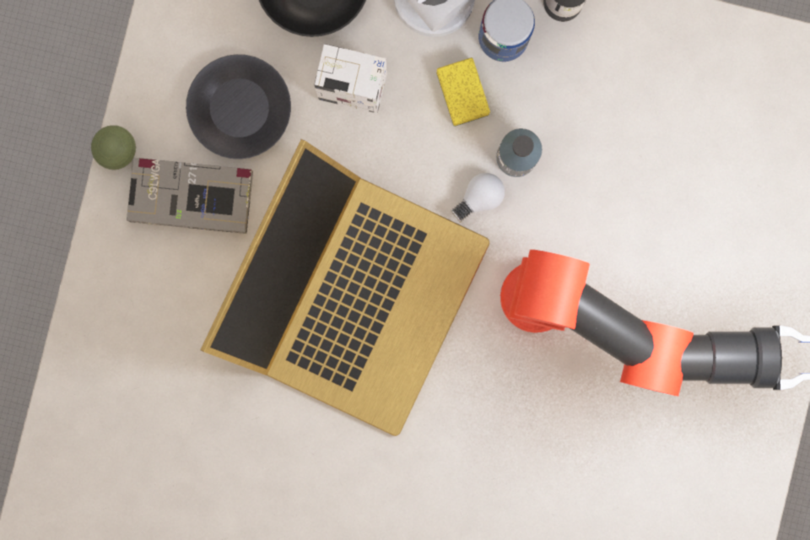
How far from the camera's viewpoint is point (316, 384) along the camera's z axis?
2783mm

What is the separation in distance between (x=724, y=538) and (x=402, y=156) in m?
0.75

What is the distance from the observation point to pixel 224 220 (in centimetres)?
276.9

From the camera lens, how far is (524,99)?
2.81 meters

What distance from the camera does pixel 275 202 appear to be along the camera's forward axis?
8.566 ft

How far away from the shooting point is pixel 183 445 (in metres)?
2.79

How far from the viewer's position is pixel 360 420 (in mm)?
2793

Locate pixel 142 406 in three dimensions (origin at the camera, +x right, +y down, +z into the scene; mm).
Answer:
(-395, 205, 2793)

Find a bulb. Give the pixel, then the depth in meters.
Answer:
(480, 196), 2.754 meters

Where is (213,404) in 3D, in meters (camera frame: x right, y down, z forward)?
(-0.289, 0.202, 2.793)

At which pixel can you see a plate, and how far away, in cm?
(238,106), 280.9 cm

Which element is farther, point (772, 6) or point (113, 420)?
point (772, 6)

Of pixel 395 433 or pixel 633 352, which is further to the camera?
pixel 395 433

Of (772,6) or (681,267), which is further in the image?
(772,6)

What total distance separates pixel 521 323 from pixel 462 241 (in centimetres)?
15.2

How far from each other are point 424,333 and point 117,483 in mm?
513

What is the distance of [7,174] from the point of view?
3.44m

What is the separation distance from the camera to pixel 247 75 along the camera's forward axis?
9.213 ft

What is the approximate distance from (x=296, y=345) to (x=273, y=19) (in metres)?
0.49
